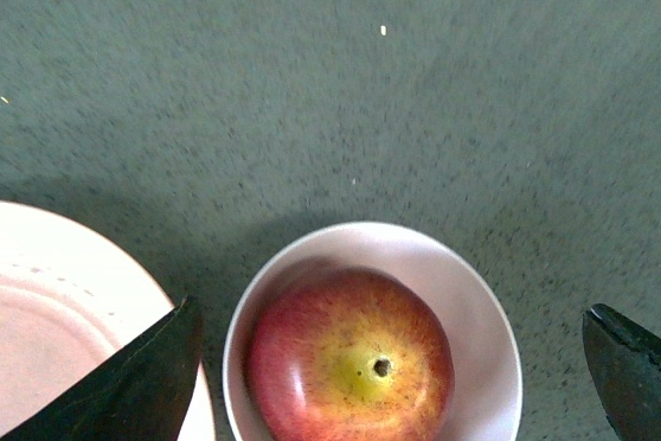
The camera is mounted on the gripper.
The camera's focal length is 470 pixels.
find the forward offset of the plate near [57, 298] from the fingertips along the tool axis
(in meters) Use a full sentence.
The forward offset of the plate near [57, 298] from the gripper's fingertips along the tool axis is 0.086 m.
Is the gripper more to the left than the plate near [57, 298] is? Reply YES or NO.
NO
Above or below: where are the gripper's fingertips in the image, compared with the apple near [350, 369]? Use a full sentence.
In the image, the gripper's fingertips are above the apple near [350, 369].
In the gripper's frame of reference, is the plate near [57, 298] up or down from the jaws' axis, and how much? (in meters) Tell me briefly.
The gripper should go 0.066 m down.
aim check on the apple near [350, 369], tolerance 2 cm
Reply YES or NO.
NO
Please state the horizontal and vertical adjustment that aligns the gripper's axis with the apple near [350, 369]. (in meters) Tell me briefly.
It's 0.007 m left and 0.049 m down.
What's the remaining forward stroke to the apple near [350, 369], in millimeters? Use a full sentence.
The forward offset of the apple near [350, 369] from the gripper's fingertips along the tool axis is 31 mm.
